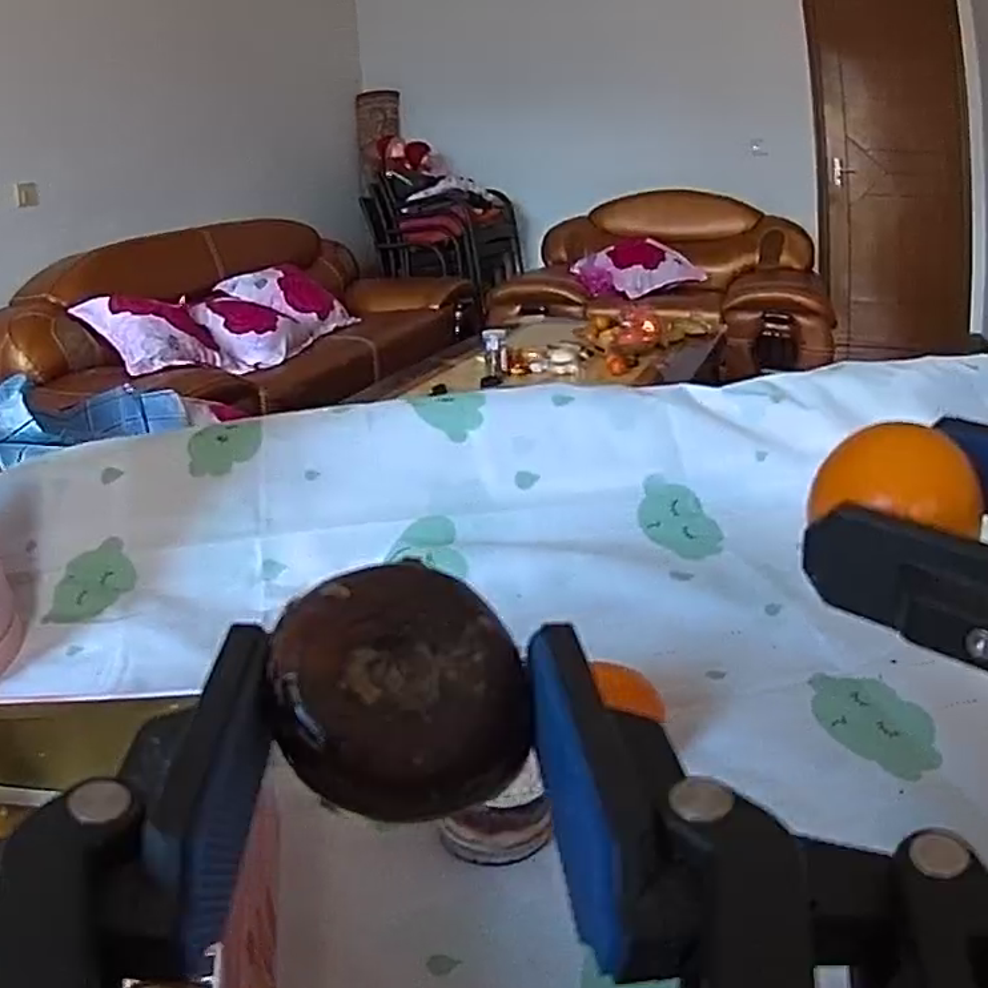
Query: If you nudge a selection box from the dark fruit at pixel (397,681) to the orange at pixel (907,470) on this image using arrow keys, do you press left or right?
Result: Right.
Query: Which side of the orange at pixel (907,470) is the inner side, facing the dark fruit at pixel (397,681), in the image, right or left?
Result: Left.
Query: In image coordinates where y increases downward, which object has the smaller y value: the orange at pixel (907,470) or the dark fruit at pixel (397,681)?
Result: The orange.
